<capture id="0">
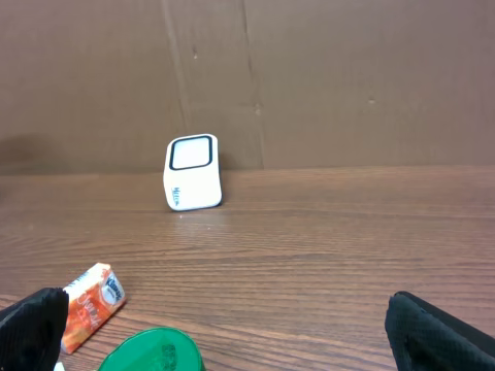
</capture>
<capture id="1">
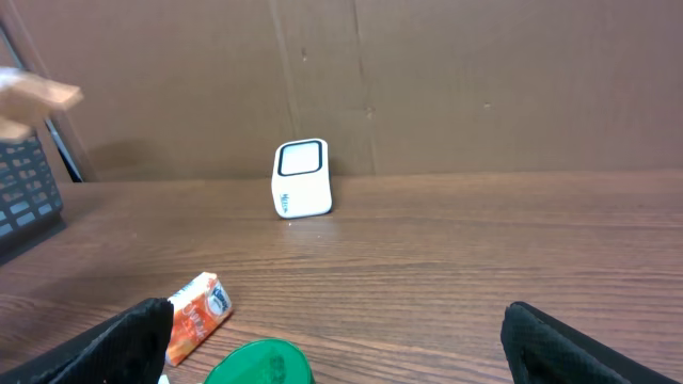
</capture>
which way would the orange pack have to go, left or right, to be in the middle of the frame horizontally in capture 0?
Right.
